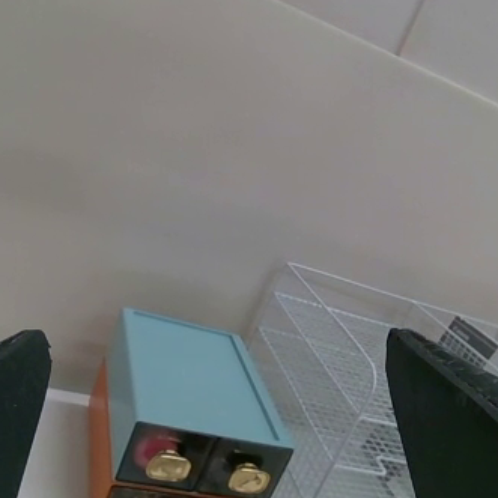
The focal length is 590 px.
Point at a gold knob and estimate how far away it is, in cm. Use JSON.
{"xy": [250, 480], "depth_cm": 55.8}
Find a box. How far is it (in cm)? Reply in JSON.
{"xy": [193, 419], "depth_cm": 55.6}
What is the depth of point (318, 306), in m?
0.846
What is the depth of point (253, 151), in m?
0.741
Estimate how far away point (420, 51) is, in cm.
74.6
